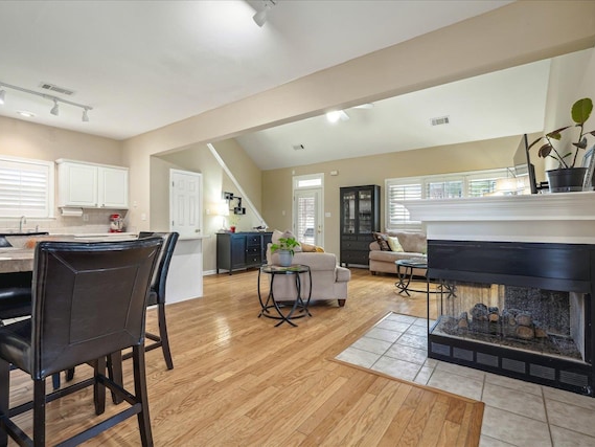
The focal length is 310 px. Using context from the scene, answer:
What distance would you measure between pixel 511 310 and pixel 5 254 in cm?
309

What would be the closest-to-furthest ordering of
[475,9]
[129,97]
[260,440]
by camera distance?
[260,440] → [475,9] → [129,97]

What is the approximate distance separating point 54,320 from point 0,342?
36cm

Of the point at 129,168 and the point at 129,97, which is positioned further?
the point at 129,168

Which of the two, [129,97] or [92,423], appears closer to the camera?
[92,423]

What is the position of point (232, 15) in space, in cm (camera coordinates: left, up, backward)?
(50, 159, -235)

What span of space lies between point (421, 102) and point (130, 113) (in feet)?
16.2

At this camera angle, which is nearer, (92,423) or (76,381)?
(92,423)

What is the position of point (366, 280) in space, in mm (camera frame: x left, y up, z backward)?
(-1332, -1093, -6032)

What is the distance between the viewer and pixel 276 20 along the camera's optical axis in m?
2.43

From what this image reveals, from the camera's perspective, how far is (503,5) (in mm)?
2259

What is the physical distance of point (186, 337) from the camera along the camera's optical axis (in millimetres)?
2971

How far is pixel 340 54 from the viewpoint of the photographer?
2.89m

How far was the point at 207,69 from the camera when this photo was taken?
3.17 meters

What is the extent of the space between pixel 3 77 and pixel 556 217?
17.2 feet

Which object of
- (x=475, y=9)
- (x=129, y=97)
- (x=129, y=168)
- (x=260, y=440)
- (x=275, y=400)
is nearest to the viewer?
(x=260, y=440)

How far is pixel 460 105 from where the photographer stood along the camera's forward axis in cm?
563

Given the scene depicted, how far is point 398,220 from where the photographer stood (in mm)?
7270

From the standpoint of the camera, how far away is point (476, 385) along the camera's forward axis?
6.97 ft

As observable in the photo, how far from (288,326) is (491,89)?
5027mm

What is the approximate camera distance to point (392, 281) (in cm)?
595

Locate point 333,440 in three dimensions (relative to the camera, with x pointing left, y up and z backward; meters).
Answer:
(-0.18, -1.10, -1.58)

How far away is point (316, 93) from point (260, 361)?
262 centimetres
